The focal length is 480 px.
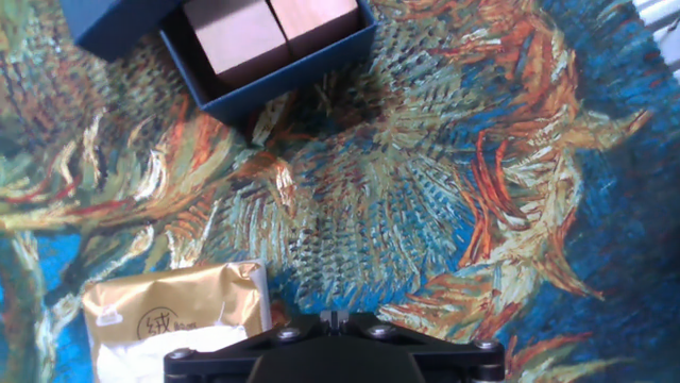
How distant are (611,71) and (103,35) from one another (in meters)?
0.421

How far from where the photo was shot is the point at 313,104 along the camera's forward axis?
425 mm

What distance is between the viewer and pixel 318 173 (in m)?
0.423

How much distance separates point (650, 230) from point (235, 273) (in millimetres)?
368

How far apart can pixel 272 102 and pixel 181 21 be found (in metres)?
0.098

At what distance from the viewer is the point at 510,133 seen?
43.2cm

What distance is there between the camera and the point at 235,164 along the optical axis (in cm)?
42.3

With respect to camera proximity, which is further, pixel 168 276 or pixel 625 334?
pixel 625 334

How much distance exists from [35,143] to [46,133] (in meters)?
0.012

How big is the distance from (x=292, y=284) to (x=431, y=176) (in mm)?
157

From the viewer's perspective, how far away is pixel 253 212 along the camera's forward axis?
1.390ft

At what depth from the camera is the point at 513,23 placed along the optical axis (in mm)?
432

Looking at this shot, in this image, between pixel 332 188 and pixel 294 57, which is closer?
pixel 294 57

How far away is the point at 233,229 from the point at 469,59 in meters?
0.259

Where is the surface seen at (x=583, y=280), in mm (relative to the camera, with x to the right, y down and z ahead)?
(216, 84, 433)

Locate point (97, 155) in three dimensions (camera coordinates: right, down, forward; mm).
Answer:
(-213, -27, 418)

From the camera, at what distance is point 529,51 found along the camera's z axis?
432mm

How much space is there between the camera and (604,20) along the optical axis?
43.5 centimetres

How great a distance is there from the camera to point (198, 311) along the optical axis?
37.1cm

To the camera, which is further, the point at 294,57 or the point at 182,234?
the point at 182,234

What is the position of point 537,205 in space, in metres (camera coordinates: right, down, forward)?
(0.174, 0.017, 0.431)
